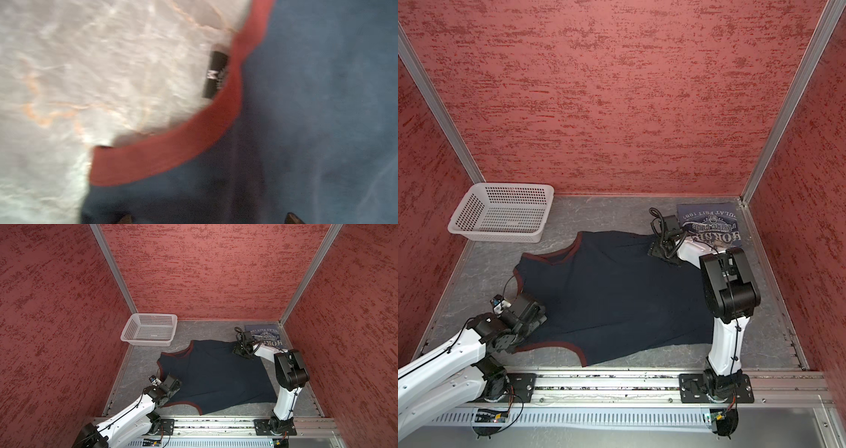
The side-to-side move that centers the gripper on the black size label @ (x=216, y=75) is 0.7 cm to the right.
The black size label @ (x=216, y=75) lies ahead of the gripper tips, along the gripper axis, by 5.3 cm.
